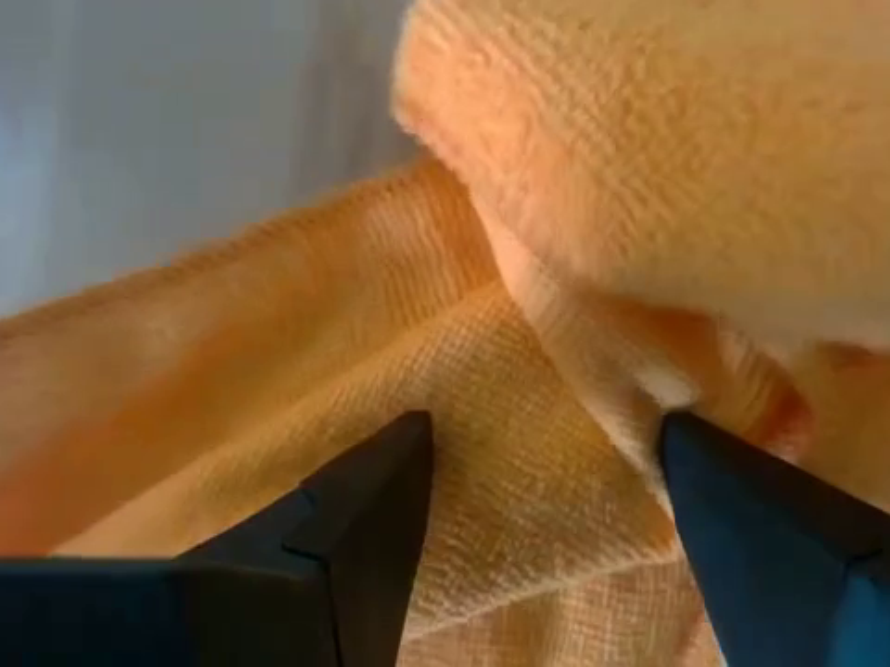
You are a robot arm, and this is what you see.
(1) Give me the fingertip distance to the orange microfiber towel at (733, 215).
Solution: 5.1 centimetres.
